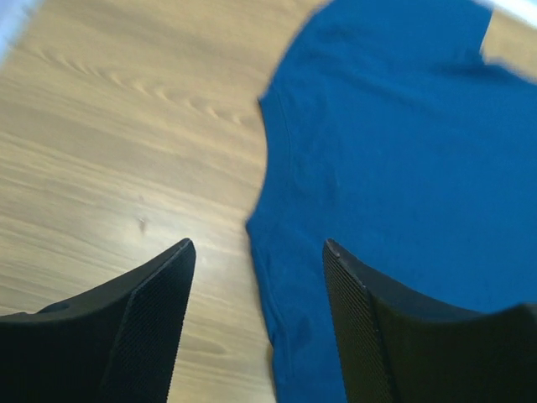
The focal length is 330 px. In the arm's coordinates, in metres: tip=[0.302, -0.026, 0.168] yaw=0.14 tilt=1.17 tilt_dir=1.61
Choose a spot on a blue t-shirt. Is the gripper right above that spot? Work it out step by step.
Blue t-shirt: at (401, 138)
Where the gripper would land: (225, 273)
Gap right in the picture ~ 0.190 m
Gap up in the picture ~ 0.148 m
Picture right, in the arm's axes = (cos(yaw), sin(yaw)) = (cos(0.14), sin(0.14)) = (0.990, 0.140)
Picture up, in the arm's axes = (-sin(yaw), cos(yaw)) = (-0.140, 0.990)
Move = gap right * picture right + gap up * picture up = 0.190 * (0.990, 0.140) + 0.148 * (-0.140, 0.990) = (0.167, 0.173) m
New position = tip + move = (0.302, -0.026) + (0.167, 0.173) = (0.469, 0.147) m
Distance to move = sqrt(0.167**2 + 0.173**2) = 0.240 m
Lined up (within 0.02 m)? 0.240 >= 0.02, so no
